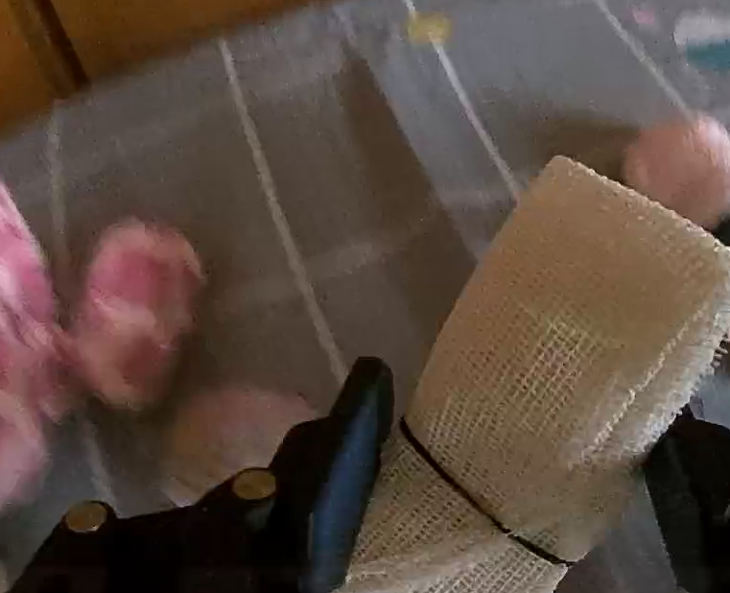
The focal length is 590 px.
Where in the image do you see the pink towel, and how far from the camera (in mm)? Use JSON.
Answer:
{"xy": [692, 156], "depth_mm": 193}

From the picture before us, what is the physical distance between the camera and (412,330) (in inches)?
8.40

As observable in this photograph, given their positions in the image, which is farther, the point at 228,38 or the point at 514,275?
the point at 228,38

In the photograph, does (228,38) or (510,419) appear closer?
(510,419)

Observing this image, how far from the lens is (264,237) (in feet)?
0.780

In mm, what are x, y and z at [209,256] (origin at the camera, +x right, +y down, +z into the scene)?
(-64, -15, 236)

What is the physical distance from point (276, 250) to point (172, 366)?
0.203 ft

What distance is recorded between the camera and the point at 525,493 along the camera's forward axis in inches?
4.05

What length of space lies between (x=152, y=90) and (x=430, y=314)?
0.620 ft

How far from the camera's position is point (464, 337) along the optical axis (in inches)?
4.59

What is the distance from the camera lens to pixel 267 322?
22.1 centimetres

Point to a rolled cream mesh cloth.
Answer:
(562, 372)

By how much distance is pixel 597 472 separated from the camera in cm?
9.6

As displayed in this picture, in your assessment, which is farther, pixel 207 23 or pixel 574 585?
pixel 207 23

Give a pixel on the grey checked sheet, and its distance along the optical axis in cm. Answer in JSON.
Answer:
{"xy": [341, 161], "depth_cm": 25.0}

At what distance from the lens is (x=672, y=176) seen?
0.197 metres

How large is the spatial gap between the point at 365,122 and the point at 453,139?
0.041m

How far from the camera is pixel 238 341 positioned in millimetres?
219

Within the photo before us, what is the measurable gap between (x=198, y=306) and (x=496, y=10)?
0.215 meters

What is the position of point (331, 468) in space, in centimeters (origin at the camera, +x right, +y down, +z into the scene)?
(-0.6, 2.6, 8.9)
